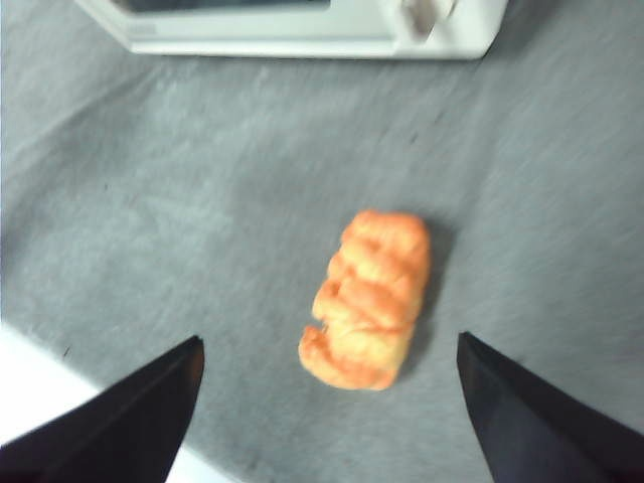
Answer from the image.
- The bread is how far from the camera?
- around 25.2 cm
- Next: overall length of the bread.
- around 10.8 cm
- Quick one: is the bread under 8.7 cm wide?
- yes
